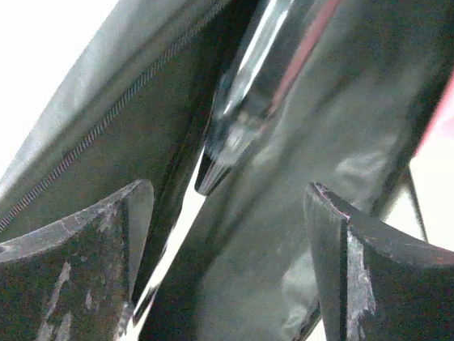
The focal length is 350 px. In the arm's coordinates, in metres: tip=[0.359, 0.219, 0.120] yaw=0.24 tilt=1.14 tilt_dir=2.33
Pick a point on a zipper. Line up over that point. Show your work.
Zipper: pixel (15, 209)
Where the gripper would land: (353, 180)
Offset right in the picture ≈ -0.066 m
Offset up in the picture ≈ -0.009 m
Picture right, in the arm's axes = (cos(yaw), sin(yaw)) = (cos(0.24), sin(0.24)) = (0.971, 0.238)
Picture up, in the arm's axes = (-sin(yaw), cos(yaw)) = (-0.238, 0.971)
Move = offset right × picture right + offset up × picture up = -0.066 × (0.971, 0.238) + (-0.009) × (-0.238, 0.971) = (-0.062, -0.024) m
Goal = tip + move = (0.359, 0.219) + (-0.062, -0.024) = (0.297, 0.195) m
Length of the move = √((-0.062)² + (-0.024)²) = 0.066 m
Lined up already (within 0.02 m)? 0.066 ≥ 0.02, so no
